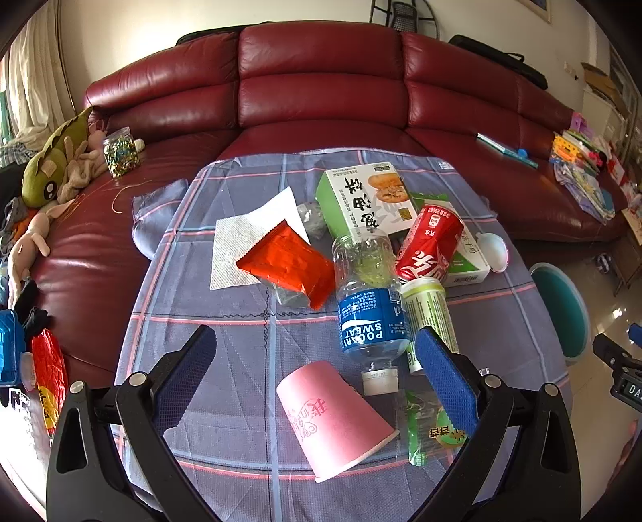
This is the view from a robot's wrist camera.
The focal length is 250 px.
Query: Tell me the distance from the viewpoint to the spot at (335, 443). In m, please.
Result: approx. 0.129 meters
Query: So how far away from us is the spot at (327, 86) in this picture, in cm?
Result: approx. 81.1 centimeters
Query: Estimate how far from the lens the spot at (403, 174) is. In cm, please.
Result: approx. 46.4 centimeters
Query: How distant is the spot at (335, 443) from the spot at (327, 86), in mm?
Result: approx. 1070 millimeters
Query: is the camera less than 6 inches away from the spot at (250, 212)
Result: no
